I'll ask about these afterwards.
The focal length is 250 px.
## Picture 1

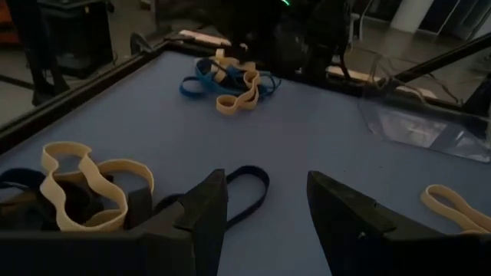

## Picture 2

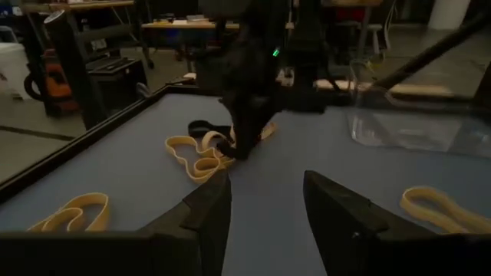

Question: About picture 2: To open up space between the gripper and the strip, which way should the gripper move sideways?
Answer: Left

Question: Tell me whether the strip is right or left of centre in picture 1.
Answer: Right

